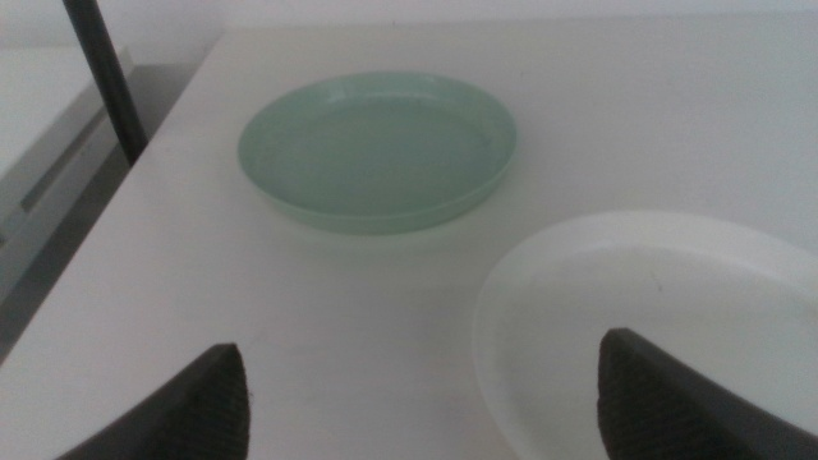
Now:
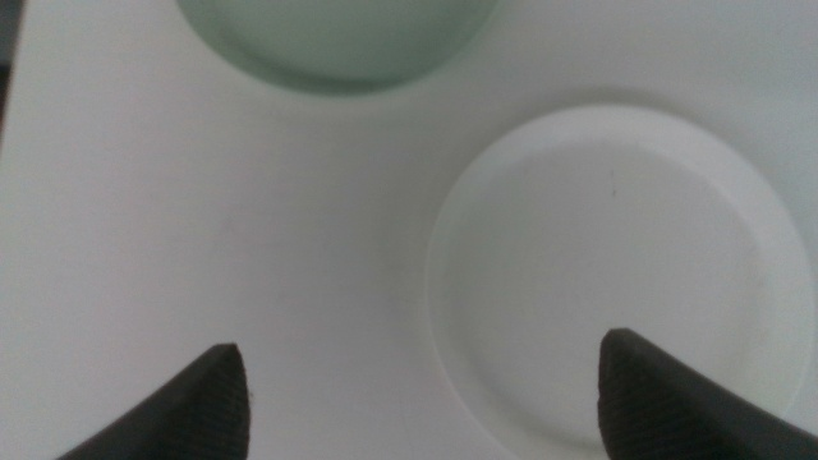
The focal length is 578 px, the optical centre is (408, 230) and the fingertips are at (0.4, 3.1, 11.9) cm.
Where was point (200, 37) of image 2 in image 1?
[261, 201]
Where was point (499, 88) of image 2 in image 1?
[524, 222]
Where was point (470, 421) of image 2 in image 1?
out of view
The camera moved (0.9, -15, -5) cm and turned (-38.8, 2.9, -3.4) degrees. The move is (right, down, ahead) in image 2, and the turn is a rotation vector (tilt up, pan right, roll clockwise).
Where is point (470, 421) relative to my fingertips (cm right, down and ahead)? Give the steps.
In image 1: out of view, so can't triangulate
Depth by eye ≈ 28.5 cm
Right of the camera = (x − centre x) × depth / focal length = (470 − 408) × 28.5 / 578 = 3.1 cm
Down from the camera = (y − centre y) × depth / focal length = (421 − 230) × 28.5 / 578 = 9.4 cm
Offset = (right, down, depth) − fingertips = (3.1, 9.4, 28.5) − (0.4, 3.1, 11.9) = (2.7, 6.3, 16.6) cm
Between the fingers? no
